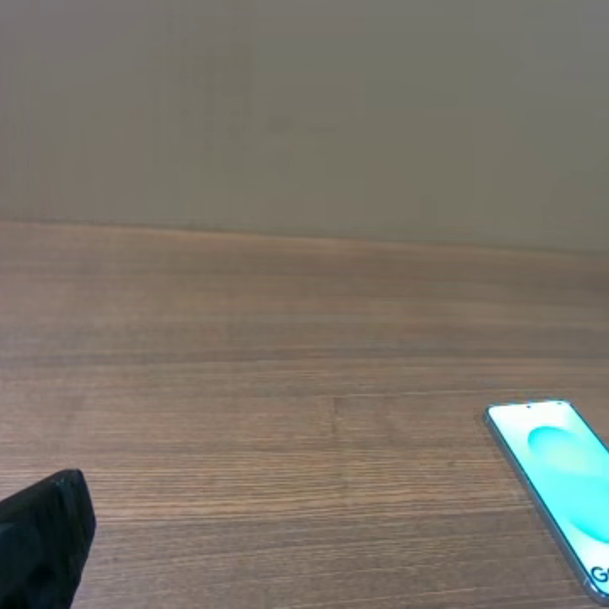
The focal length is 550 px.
Operator: How big is the sideways gap from the hand to the phone, and which way?
Robot: right: 131mm
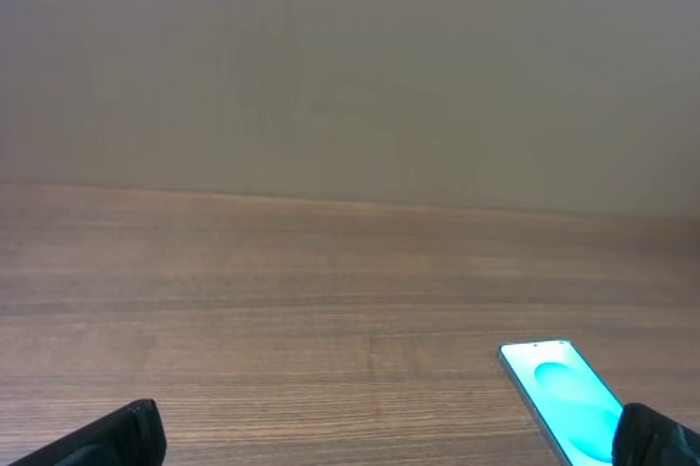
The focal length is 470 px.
Operator: How big is the sideways gap from the hand to the phone, and which way?
Robot: right: 131mm
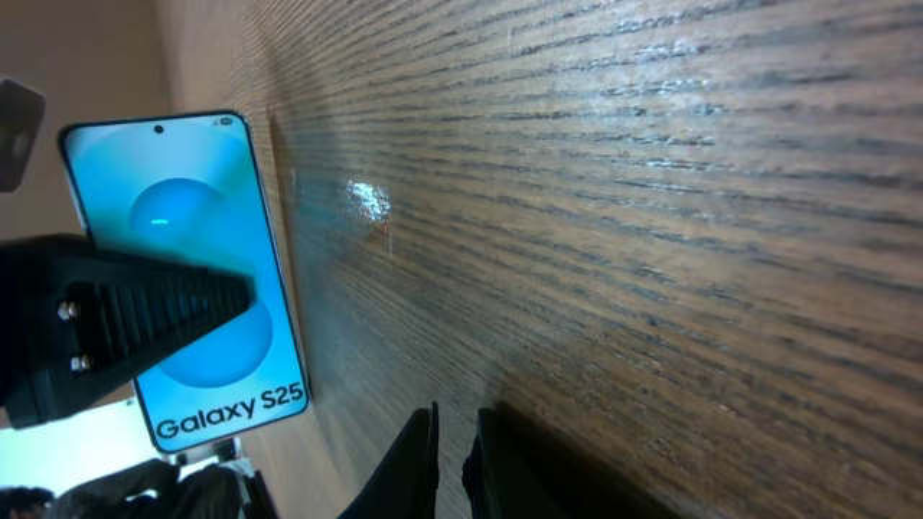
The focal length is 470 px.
Operator: How big is the sideways gap from the hand to the phone seen at <165, 175>, and which way?
Robot: left: 115mm
